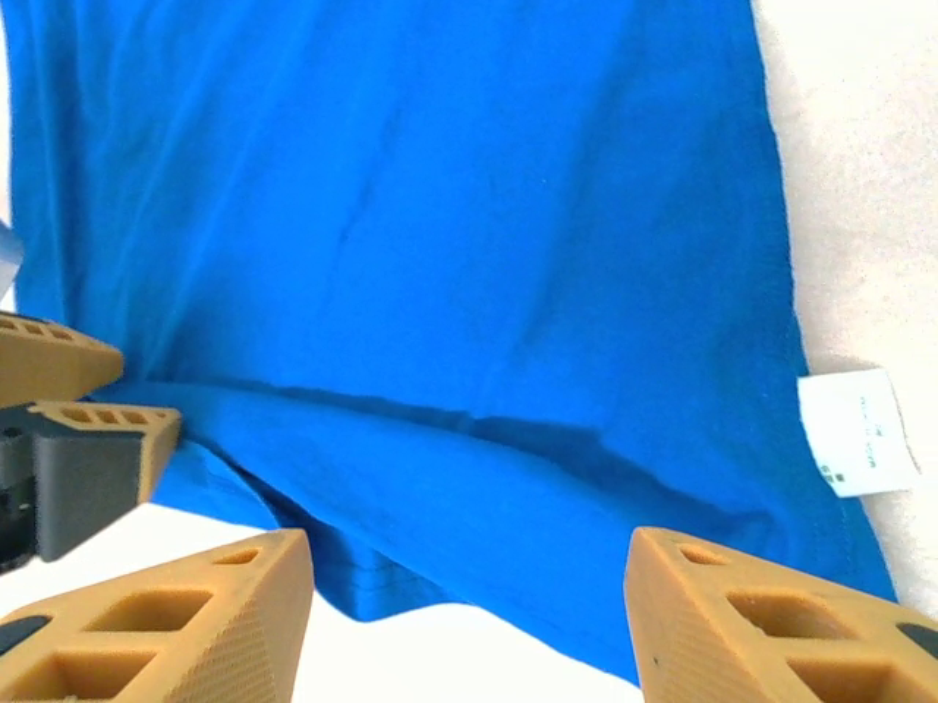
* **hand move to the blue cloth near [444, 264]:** left 10 mm, then up 5 mm, then forward 134 mm
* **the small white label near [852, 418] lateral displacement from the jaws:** right 102 mm
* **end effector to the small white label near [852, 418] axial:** 61 mm
